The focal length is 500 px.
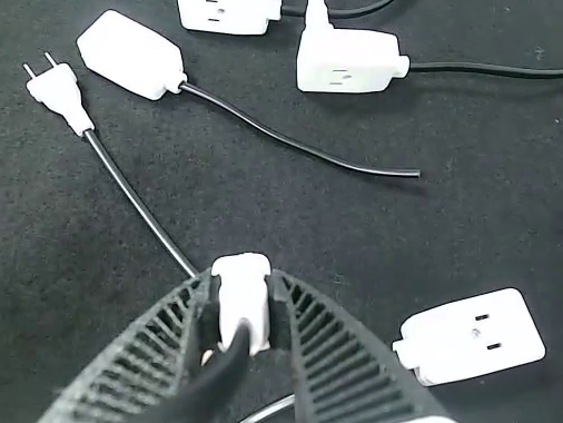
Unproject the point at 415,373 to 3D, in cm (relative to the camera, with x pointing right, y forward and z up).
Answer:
(5.5, 20.1, -6.6)

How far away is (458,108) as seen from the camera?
27.1 centimetres

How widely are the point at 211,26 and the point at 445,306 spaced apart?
7.84 inches

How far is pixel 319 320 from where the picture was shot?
11.0cm

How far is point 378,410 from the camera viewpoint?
0.085 m

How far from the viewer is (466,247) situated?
0.235 meters

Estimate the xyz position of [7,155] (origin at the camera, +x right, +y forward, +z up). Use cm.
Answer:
(-14.1, 26.4, 2.9)

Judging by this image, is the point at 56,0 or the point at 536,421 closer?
the point at 536,421

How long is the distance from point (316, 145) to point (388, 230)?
0.196 feet

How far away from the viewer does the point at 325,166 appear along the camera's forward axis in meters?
0.257

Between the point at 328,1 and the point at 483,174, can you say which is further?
the point at 328,1

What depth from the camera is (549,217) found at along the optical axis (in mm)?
241

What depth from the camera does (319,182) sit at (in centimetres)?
25.3

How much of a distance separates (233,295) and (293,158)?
0.147m

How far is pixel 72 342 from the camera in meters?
0.220

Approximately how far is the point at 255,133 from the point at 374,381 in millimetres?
193

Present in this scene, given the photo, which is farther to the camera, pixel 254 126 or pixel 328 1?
pixel 328 1

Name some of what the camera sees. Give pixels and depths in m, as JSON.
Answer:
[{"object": "outlet sockets", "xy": [225, 0], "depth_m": 0.276}, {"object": "loose plug", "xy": [56, 85], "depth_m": 0.272}, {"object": "white plug", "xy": [239, 297], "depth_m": 0.121}]
